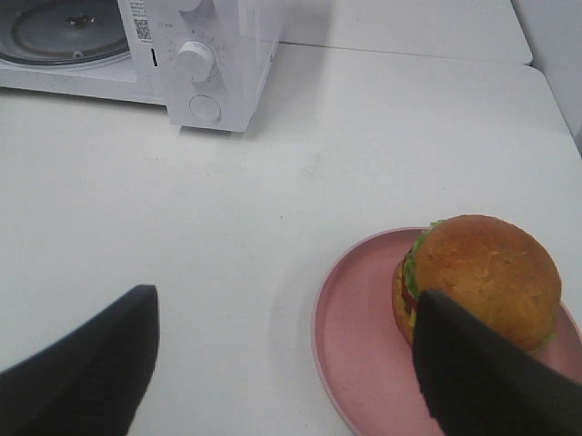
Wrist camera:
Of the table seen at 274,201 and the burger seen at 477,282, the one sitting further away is the table.
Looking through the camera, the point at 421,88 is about 626 mm away.
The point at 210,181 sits 497 mm from the camera.
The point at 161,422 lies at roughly 331 mm from the camera.
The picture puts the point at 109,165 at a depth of 510 mm.
